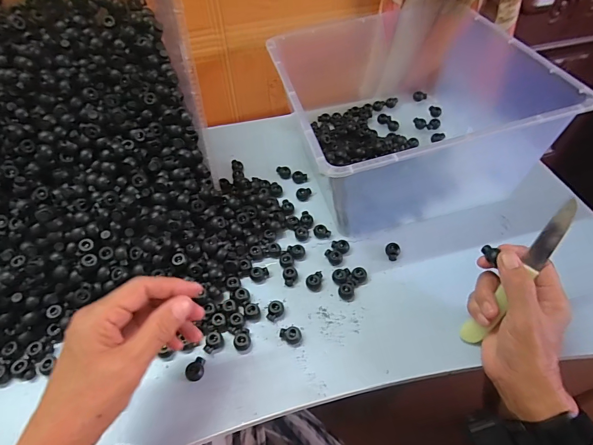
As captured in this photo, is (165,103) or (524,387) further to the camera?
(165,103)

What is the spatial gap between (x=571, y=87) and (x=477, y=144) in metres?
0.111

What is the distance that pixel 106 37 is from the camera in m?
0.439

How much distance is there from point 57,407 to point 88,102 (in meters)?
0.333

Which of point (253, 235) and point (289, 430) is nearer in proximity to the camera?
point (253, 235)

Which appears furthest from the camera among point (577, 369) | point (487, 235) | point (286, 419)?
point (577, 369)

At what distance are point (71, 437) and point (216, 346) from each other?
16.1 centimetres

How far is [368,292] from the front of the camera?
420 mm

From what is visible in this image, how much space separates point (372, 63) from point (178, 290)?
52.5 cm

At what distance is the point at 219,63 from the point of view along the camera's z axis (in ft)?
1.867

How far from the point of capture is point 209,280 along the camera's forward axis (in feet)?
1.352

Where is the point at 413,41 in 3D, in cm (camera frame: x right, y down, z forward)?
(19.5, -30.1, 60.6)

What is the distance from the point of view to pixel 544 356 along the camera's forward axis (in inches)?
12.20

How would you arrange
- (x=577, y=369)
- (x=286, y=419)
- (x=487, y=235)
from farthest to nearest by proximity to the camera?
(x=577, y=369) → (x=286, y=419) → (x=487, y=235)

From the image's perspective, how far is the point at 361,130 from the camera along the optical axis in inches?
22.46

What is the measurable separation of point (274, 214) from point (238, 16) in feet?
0.986

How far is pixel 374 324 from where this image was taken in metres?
0.397

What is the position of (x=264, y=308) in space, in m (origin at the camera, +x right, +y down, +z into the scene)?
(-0.036, 0.096, 0.408)

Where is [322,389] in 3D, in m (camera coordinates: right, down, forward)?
(0.026, 0.162, 0.355)

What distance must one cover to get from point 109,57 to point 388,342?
0.462 m

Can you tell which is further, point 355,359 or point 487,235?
point 487,235

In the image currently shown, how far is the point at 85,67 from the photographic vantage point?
0.429m

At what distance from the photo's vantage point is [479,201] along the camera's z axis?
492mm
